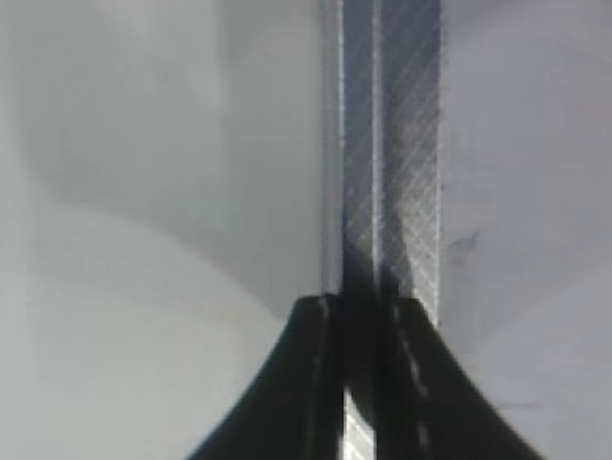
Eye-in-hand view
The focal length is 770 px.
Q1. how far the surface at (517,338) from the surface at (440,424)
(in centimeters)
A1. approximately 6.5 cm

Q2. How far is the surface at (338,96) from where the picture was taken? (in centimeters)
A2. approximately 12.6 cm

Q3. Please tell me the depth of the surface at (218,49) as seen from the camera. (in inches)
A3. approximately 4.9 in

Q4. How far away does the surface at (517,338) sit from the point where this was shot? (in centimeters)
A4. approximately 14.4 cm

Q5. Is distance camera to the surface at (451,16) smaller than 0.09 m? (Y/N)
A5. N

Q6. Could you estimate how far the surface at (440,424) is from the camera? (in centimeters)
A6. approximately 8.4 cm

